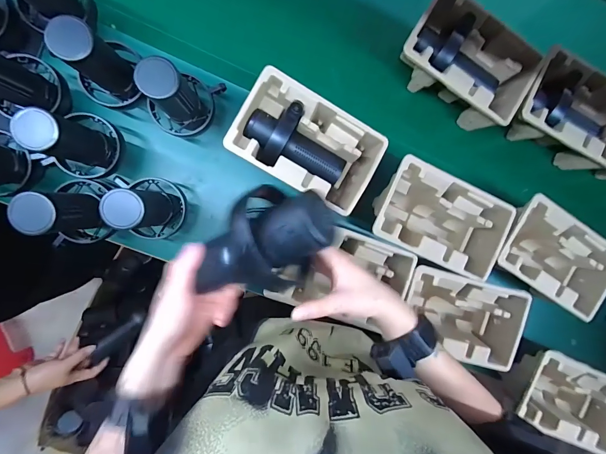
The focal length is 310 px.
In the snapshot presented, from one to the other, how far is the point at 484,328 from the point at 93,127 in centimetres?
76.2

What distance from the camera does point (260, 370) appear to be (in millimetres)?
275

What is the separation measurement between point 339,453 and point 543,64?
2.188 feet

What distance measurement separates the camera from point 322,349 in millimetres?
378

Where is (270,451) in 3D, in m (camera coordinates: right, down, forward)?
(-0.020, 0.146, 0.206)

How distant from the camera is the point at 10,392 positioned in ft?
1.811

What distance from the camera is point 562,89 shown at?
540 millimetres

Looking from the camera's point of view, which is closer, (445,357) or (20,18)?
(445,357)

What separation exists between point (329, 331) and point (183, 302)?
179 mm

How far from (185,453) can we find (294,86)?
18.17 inches

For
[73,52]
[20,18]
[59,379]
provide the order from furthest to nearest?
[59,379], [20,18], [73,52]

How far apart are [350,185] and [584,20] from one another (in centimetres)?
103.5

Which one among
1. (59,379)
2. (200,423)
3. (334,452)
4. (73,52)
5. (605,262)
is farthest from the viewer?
(59,379)

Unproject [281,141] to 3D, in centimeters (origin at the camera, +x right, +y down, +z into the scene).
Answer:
(-3.2, -13.3, 48.8)

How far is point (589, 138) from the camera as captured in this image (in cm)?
54.7

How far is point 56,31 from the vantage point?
15.21 inches

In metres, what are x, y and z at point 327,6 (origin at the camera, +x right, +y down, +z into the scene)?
(0.064, -0.564, 0.800)

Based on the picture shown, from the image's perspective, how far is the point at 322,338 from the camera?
1.261ft

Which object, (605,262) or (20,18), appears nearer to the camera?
(20,18)

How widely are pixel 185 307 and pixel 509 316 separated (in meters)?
0.529

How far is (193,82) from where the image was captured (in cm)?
52.2

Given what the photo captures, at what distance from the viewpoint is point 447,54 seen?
1.702 feet
